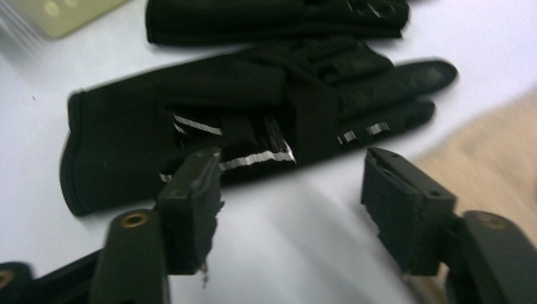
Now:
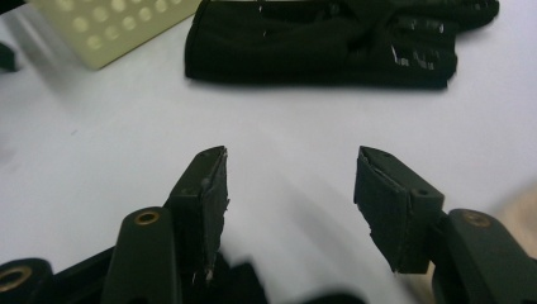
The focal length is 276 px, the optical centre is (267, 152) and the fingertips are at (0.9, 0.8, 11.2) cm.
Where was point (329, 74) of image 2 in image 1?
[289, 29]
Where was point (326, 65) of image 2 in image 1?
[285, 19]
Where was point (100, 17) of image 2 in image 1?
out of view
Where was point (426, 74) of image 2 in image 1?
[380, 23]
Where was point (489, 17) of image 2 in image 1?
out of view
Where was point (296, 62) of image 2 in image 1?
[257, 18]
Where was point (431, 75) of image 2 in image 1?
[386, 25]
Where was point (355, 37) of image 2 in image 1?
out of view
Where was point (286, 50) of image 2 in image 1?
[246, 6]
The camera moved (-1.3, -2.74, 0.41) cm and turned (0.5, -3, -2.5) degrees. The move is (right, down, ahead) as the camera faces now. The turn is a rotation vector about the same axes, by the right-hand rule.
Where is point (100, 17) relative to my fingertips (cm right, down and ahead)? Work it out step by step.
In image 1: out of view, so can't triangulate
Depth by eye: about 19.4 cm
Right of the camera: about -11.9 cm
Down from the camera: about -9.7 cm
From the fingertips = (right, down, depth) - fingertips = (-11.9, -9.7, 19.4) - (0.9, 0.8, 11.2) = (-12.8, -10.5, 8.2) cm
Between the fingers? no
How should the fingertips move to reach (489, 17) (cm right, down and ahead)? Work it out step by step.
In image 1: out of view, so can't triangulate
Depth by eye: about 18.9 cm
Right of the camera: about 15.4 cm
Down from the camera: about -9.4 cm
From the fingertips = (right, down, depth) - fingertips = (15.4, -9.4, 18.9) - (0.9, 0.8, 11.2) = (14.5, -10.2, 7.7) cm
Between the fingers? no
